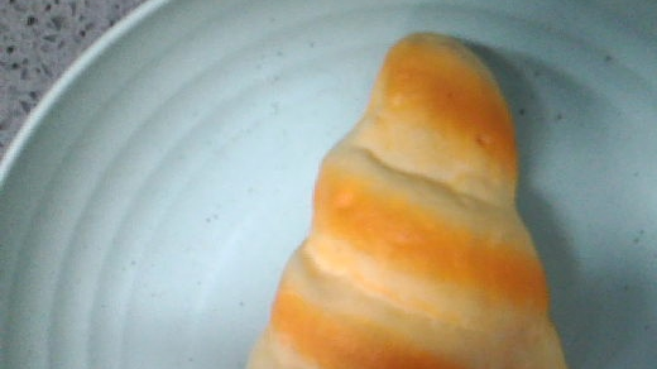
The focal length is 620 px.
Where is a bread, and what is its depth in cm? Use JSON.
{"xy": [411, 300], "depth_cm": 11.4}
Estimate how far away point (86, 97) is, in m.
0.127
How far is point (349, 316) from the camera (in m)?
0.113
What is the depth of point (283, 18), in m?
0.137
